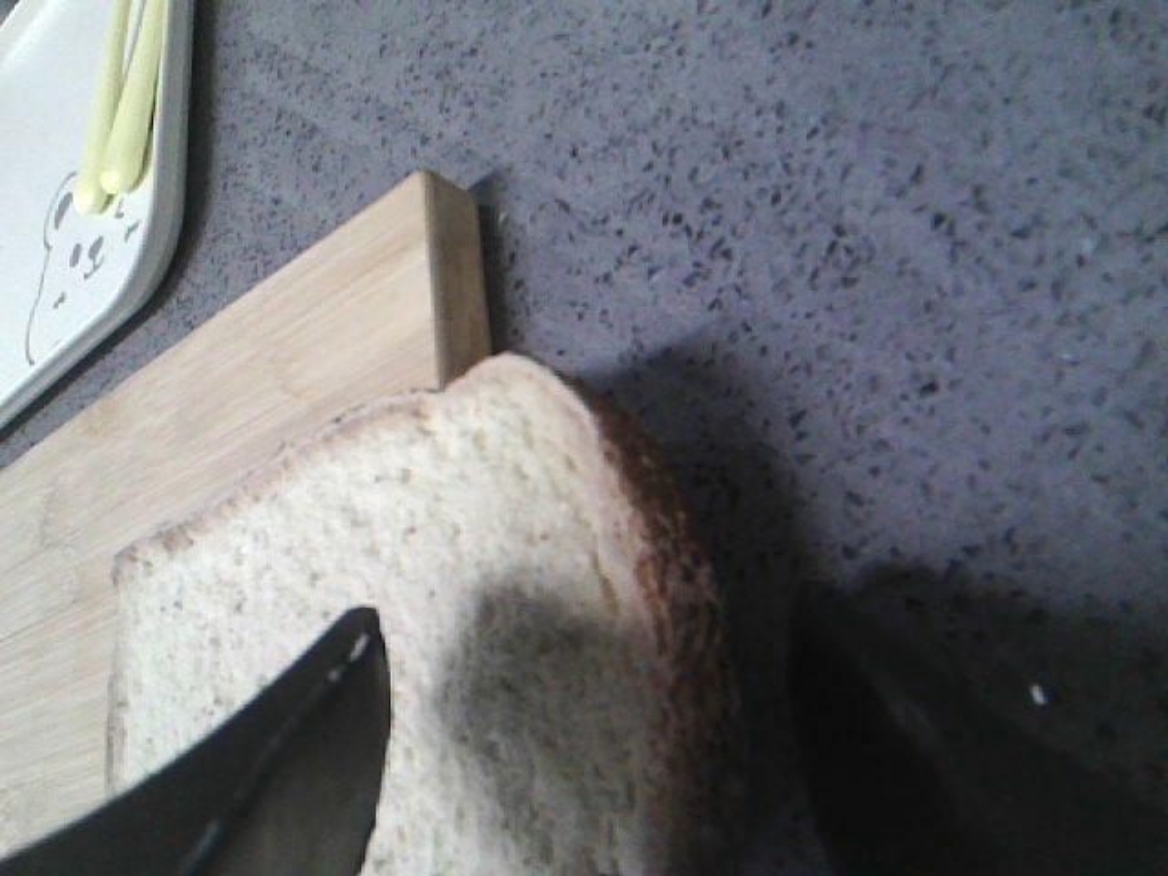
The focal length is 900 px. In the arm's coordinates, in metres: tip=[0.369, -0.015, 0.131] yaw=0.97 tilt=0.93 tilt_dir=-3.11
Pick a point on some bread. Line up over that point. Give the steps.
Bread: pixel (513, 550)
Where the gripper would land: (603, 663)
Error right in the picture ≈ -0.015 m
Error up in the picture ≈ 0.016 m
Picture right, in the arm's axes = (cos(yaw), sin(yaw)) = (cos(0.97), sin(0.97)) = (0.565, 0.825)
Picture up, in the arm's axes = (-sin(yaw), cos(yaw)) = (-0.825, 0.565)
Move = error right × picture right + error up × picture up = -0.015 × (0.565, 0.825) + 0.016 × (-0.825, 0.565) = (-0.022, -0.003) m
Target = tip + move = (0.369, -0.015) + (-0.022, -0.003) = (0.347, -0.018) m
Distance to move = √((-0.022)² + (-0.003)²) = 0.022 m
Lined up already (within 0.02 m)? 0.022 ≥ 0.02, so no
